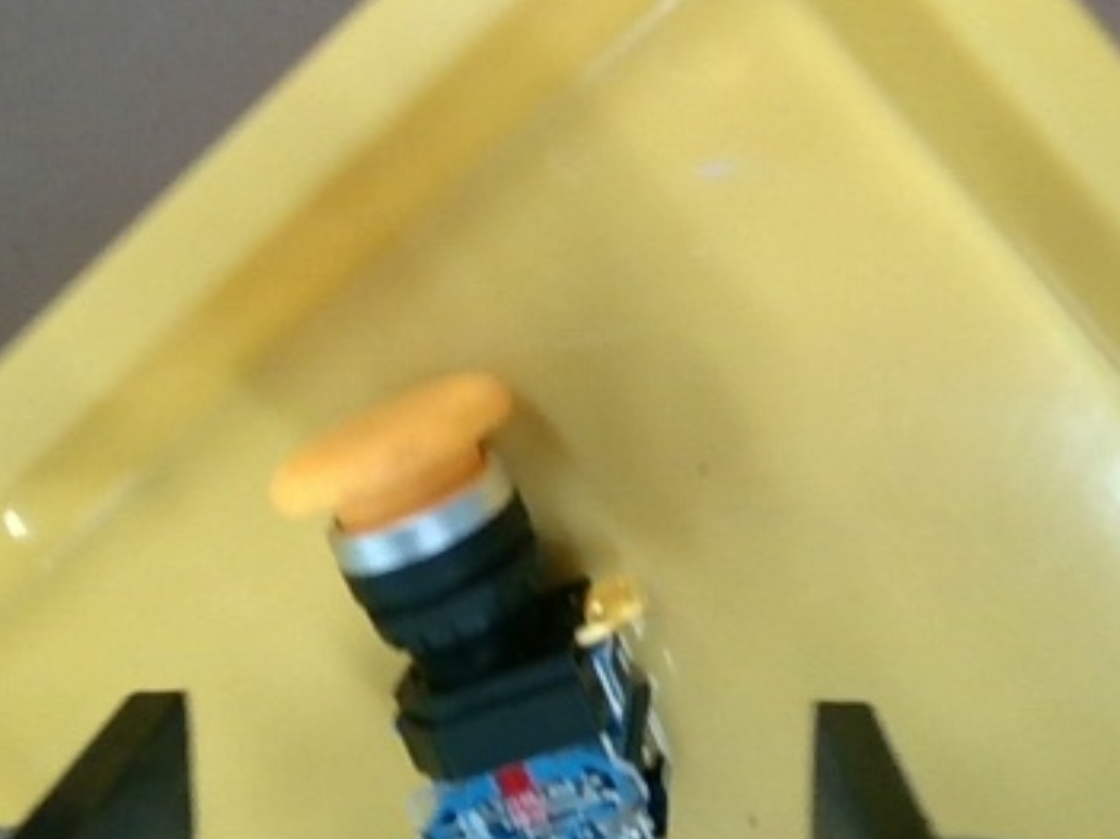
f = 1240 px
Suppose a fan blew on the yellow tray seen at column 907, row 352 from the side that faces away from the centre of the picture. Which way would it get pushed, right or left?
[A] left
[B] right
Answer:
[A]
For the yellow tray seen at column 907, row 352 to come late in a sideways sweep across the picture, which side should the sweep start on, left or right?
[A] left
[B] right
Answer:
[A]
